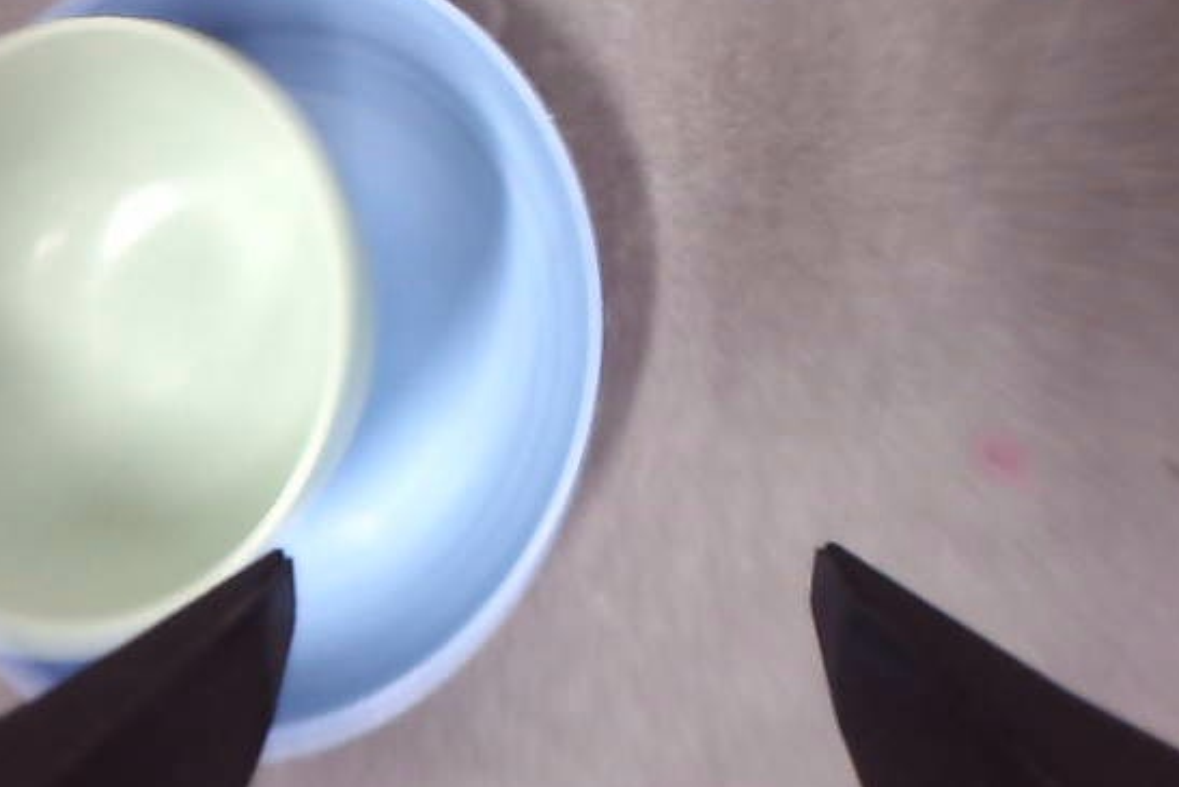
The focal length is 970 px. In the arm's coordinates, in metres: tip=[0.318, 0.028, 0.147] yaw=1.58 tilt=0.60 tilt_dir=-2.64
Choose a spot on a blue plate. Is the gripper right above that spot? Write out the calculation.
Blue plate: at (432, 527)
Going straight down, the gripper lands at: (704, 539)
Gap right in the image ≈ -0.068 m
Gap up in the image ≈ 0.003 m
Image right, in the arm's axes = (cos(yaw), sin(yaw)) = (cos(1.58), sin(1.58)) = (-0.009, 1.000)
Image up, in the arm's axes = (-sin(yaw), cos(yaw)) = (-1.000, -0.009)
Move = gap right · image right + gap up · image up = -0.068 · (-0.009, 1.000) + 0.003 · (-1.000, -0.009) = (-0.002, -0.068) m
New position = tip + move = (0.318, 0.028) + (-0.002, -0.068) = (0.316, -0.040) m
Length of the move = √((-0.002)² + (-0.068)²) = 0.068 m
Lined up (within 0.02 m)? 0.068 ≥ 0.02, so no
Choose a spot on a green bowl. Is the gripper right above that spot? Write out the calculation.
Green bowl: at (111, 305)
Going straight down, the gripper lands at: (704, 539)
Gap right in the image ≈ -0.160 m
Gap up in the image ≈ 0.062 m
Image right, in the arm's axes = (cos(yaw), sin(yaw)) = (cos(1.58), sin(1.58)) = (-0.009, 1.000)
Image up, in the arm's axes = (-sin(yaw), cos(yaw)) = (-1.000, -0.009)
Move = gap right · image right + gap up · image up = -0.160 · (-0.009, 1.000) + 0.062 · (-1.000, -0.009) = (-0.061, -0.161) m
New position = tip + move = (0.318, 0.028) + (-0.061, -0.161) = (0.257, -0.133) m
Length of the move = √((-0.061)² + (-0.161)²) = 0.172 m
Lined up (within 0.02 m)? 0.172 ≥ 0.02, so no
